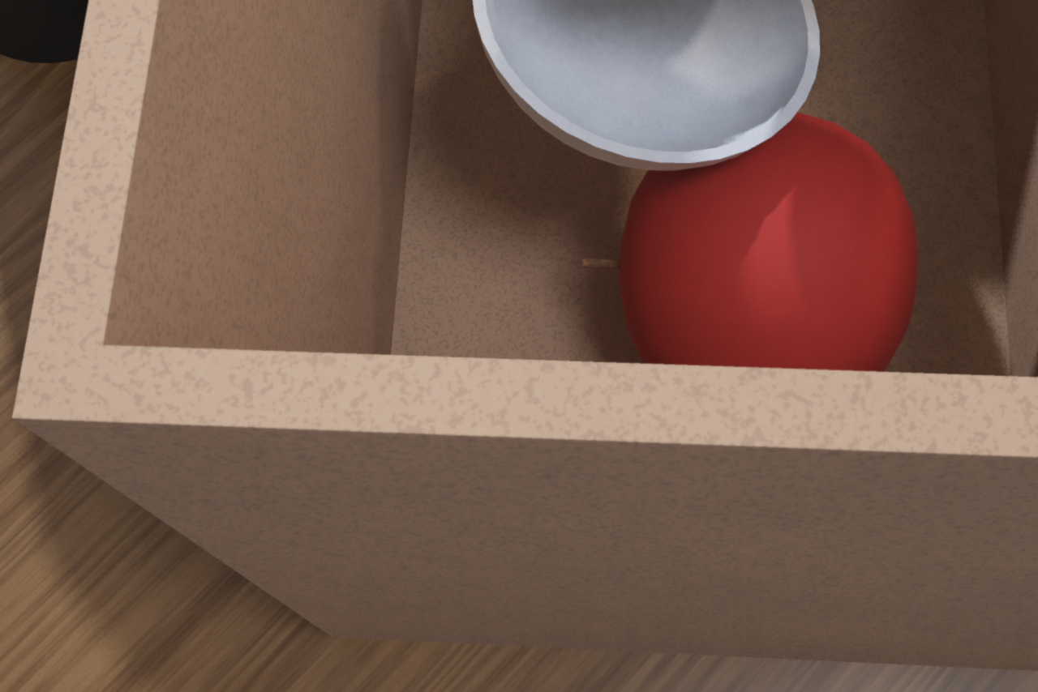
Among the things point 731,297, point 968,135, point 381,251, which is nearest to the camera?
point 731,297

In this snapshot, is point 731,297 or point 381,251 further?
point 381,251

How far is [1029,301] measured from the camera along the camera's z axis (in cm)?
37.1

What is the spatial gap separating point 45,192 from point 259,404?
290 mm

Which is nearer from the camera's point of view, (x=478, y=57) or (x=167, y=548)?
(x=167, y=548)

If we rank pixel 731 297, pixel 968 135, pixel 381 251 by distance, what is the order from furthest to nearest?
1. pixel 968 135
2. pixel 381 251
3. pixel 731 297

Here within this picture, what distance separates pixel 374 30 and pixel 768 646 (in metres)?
0.19

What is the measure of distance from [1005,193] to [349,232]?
7.85 inches

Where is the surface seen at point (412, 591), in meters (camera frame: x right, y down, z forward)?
(-0.023, 0.052, 0.284)

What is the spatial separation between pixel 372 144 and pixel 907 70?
176 millimetres

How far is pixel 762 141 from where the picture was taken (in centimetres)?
31.2

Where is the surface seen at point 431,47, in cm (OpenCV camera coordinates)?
(-2.8, -9.6, 43.1)

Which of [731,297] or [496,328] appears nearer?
[731,297]

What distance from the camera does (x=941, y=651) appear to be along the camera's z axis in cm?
33.4

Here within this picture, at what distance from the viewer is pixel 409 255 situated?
407 millimetres

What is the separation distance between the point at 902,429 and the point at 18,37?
352 mm

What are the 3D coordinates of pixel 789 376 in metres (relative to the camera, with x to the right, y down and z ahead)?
(0.033, 0.004, 0.163)

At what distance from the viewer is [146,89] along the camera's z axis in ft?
0.59

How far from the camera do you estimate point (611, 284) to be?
0.40 meters

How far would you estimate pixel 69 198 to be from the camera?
6.91 inches

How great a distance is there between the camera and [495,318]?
0.40 metres

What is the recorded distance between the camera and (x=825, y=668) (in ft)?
1.20

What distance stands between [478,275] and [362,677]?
12.2cm
